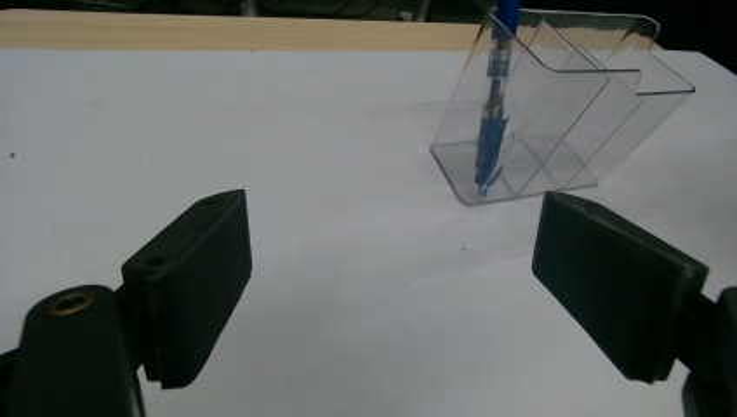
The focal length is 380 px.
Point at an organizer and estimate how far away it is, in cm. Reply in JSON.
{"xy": [591, 91], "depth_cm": 19.1}
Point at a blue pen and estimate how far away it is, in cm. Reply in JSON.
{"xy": [503, 39], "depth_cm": 19.3}
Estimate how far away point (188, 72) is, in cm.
28.1
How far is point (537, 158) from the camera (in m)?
0.230
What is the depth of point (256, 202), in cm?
21.9
